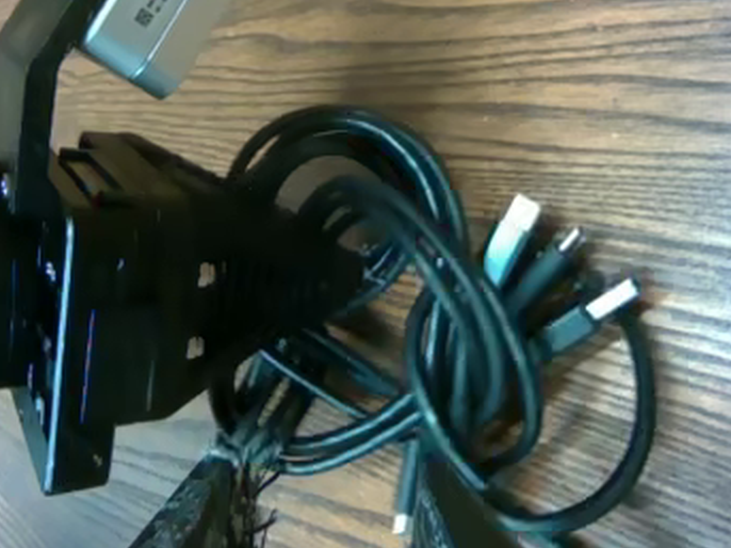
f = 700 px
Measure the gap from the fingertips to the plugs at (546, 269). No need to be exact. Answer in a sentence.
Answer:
The gap is 104 mm.
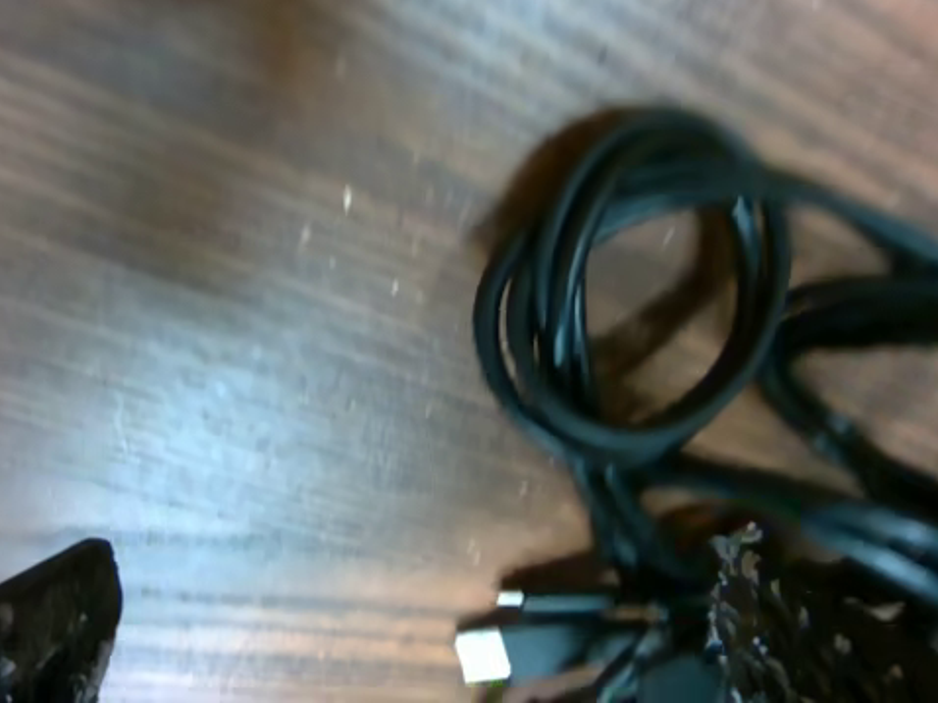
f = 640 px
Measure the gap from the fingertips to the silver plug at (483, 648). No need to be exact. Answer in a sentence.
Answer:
The gap is 92 mm.
